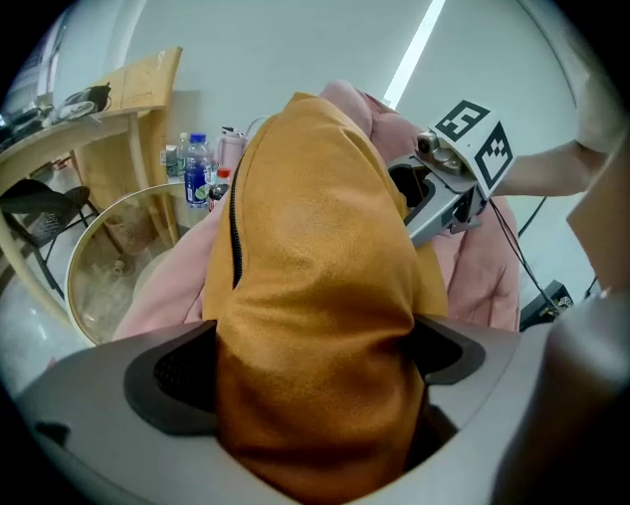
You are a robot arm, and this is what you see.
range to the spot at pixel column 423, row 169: 145mm.
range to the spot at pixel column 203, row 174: 321mm.
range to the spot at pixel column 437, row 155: 115mm.
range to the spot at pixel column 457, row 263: 310mm.
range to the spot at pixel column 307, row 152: 96mm.
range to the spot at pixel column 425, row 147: 124mm.
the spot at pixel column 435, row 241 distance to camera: 322mm.
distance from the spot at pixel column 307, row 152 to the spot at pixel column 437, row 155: 139mm.
